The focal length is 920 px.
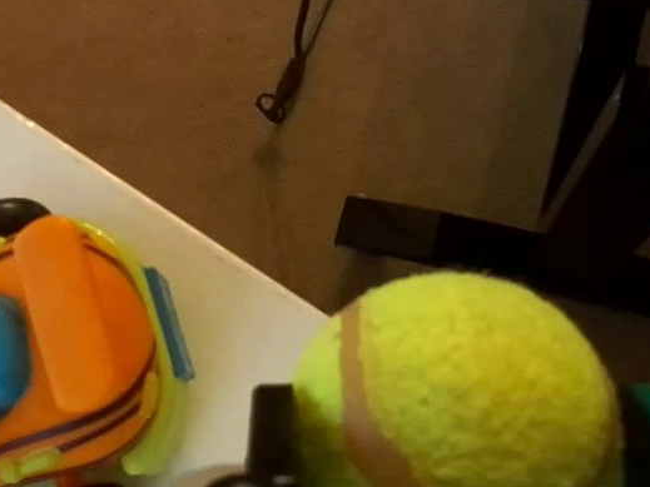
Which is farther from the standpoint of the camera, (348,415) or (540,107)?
(540,107)

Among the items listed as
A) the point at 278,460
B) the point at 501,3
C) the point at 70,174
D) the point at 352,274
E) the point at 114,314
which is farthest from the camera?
the point at 501,3

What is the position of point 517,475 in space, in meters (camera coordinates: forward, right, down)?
(0.139, 0.029, 0.035)

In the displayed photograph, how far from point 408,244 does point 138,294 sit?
1.064m

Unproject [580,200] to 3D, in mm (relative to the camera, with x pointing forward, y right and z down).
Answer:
(985, 268, -44)

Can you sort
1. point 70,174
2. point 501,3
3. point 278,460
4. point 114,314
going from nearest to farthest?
point 278,460, point 114,314, point 70,174, point 501,3

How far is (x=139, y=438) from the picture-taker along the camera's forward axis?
23.2 centimetres

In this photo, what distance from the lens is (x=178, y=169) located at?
1.464 m

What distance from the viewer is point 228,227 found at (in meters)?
1.432

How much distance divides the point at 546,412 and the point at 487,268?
1145 mm

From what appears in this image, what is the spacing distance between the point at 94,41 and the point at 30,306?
1.402 m

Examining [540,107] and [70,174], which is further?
[540,107]

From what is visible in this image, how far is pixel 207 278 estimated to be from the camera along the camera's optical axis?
0.897ft

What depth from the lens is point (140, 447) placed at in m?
0.235

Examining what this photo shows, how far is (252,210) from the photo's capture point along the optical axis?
1438 mm

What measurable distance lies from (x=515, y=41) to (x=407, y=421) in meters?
1.424

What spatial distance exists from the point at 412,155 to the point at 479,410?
1319 mm

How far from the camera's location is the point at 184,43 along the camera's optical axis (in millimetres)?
1526

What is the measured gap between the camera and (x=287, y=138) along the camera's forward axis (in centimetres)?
146.8

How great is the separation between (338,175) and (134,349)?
48.42 inches

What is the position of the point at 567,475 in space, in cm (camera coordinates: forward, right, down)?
(14.1, 3.8, 3.6)

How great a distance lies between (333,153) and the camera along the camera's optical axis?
1.456m

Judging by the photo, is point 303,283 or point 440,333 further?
point 303,283
